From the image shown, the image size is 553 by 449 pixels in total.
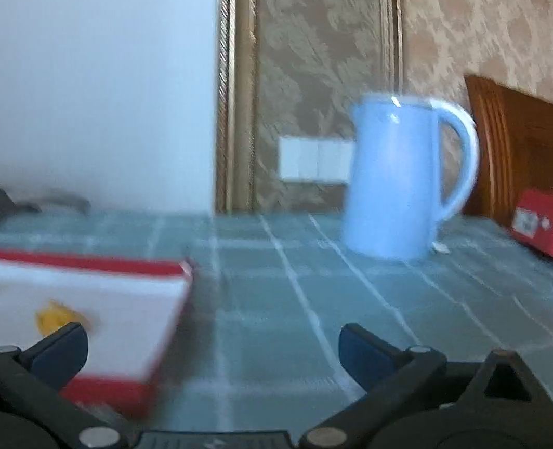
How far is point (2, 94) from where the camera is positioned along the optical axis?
697mm

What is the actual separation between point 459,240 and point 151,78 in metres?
0.703

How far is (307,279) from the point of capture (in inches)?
17.92

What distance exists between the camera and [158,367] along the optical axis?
23.4cm

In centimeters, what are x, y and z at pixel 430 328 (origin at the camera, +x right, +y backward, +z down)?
(15.5, -35.4, 10.0)

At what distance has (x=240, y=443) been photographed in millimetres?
54

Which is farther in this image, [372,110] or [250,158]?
[250,158]

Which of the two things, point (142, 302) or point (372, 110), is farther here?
point (372, 110)

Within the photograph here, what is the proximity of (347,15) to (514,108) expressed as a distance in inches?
20.91

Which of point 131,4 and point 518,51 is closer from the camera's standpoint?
point 131,4

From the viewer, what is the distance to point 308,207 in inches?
32.65

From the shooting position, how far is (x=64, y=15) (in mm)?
687

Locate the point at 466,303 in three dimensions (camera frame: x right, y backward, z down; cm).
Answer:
(22.5, -40.8, 8.9)

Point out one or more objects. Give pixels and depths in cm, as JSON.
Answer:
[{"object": "pale blue plastic kettle", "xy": [396, 178], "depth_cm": 52.9}, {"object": "shallow red cardboard tray", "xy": [142, 383], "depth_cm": 20.1}]

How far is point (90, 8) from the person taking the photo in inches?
27.51

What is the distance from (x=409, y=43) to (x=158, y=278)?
81.3 centimetres

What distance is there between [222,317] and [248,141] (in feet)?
1.572

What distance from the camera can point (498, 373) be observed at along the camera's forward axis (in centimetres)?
7.6
